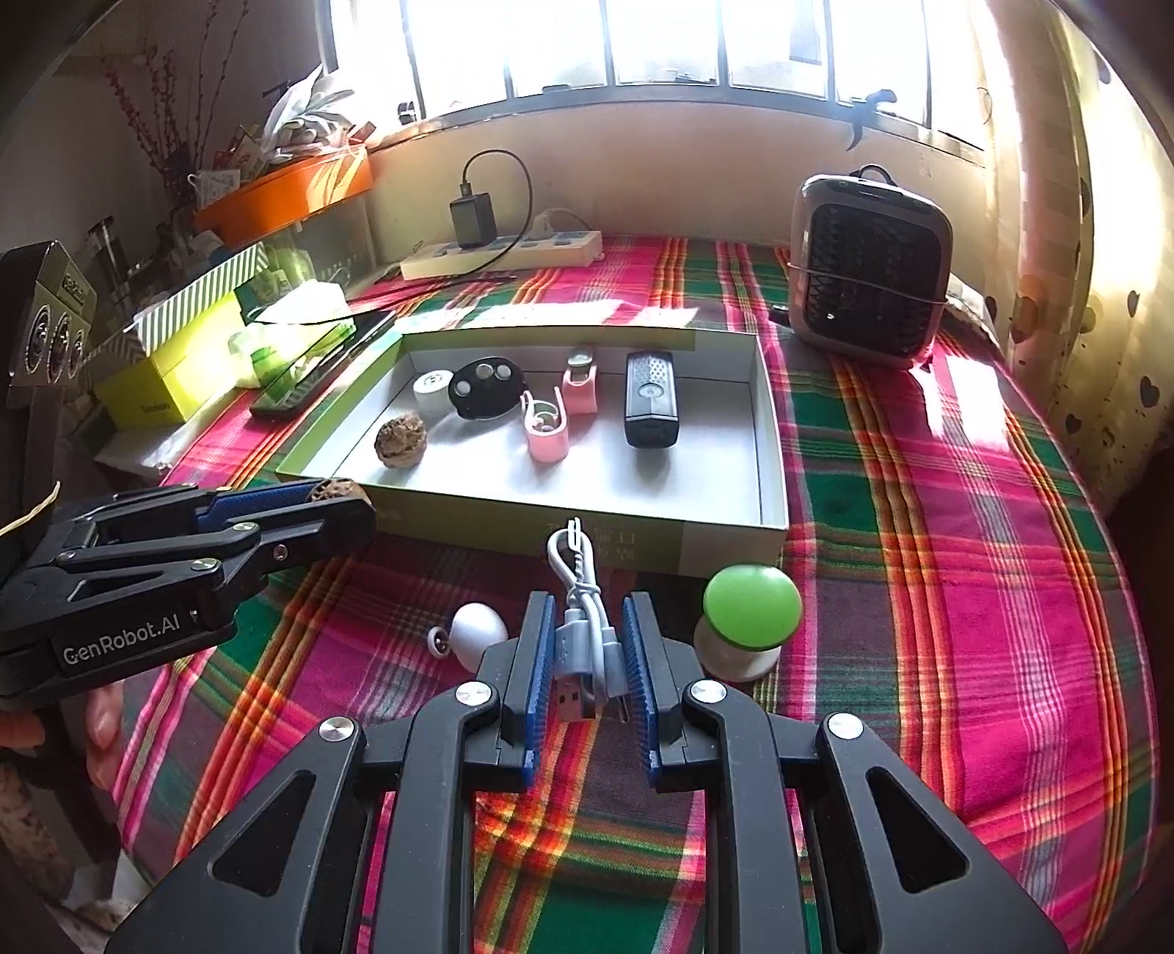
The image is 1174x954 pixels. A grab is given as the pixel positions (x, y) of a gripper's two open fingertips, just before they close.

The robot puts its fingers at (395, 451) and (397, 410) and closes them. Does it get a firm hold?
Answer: No

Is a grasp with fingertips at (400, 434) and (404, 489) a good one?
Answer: Yes

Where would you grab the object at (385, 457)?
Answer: [[360, 455], [465, 445]]

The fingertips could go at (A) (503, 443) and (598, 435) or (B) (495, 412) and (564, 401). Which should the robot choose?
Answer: A

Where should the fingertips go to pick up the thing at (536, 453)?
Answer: [[504, 421], [586, 452]]

